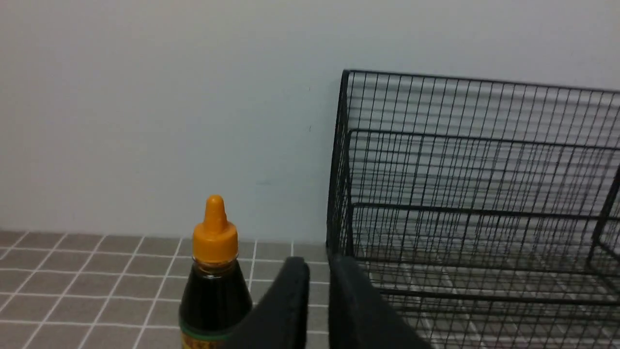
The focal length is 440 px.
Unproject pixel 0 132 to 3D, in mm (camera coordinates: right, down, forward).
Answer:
(-359, -55, 506)

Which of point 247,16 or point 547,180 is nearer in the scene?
point 247,16

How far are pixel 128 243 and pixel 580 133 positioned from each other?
58.4cm

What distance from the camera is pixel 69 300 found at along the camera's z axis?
0.46 m

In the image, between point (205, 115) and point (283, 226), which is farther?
point (283, 226)

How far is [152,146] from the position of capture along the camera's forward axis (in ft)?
1.72

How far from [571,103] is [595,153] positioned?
0.08m

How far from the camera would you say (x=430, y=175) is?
55.6cm

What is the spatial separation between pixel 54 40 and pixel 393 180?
0.41 m

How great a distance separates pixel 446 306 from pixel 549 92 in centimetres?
28.0

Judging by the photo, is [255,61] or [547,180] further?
[547,180]

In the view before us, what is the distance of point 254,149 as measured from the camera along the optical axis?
0.54 metres

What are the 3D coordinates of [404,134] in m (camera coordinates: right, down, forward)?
(0.113, -0.056, 0.534)

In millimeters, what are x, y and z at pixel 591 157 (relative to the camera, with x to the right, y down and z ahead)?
(352, -29, 554)

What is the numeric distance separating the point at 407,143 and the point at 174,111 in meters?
0.28

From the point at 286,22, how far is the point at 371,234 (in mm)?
283

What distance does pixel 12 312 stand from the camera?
430 millimetres

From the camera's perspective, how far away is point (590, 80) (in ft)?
1.68

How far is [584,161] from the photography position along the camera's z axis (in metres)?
0.56

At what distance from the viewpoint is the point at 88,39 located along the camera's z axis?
46.7 centimetres

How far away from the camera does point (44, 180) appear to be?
535mm
